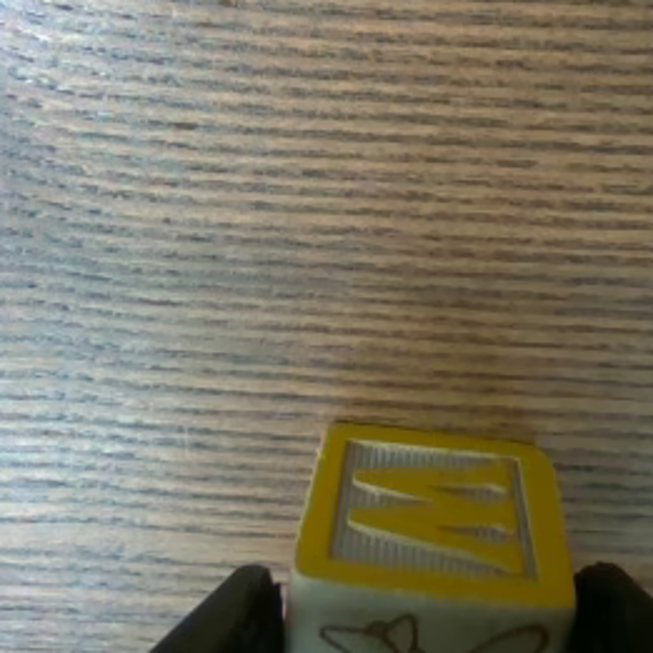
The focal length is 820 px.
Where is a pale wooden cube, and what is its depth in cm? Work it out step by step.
Location: (429, 596)
Endpoints: (291, 594), (571, 612)
Apparent size = sqrt((571 - 291)**2 + (612 - 594)**2) = 281 px
Actual size ~ 2.9 cm
Distance = focal length * actual size / apparent size = 820 * 2.9 / 281 = 8.5 cm
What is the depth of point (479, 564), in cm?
8.8
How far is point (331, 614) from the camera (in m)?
0.084
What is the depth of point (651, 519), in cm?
11.4
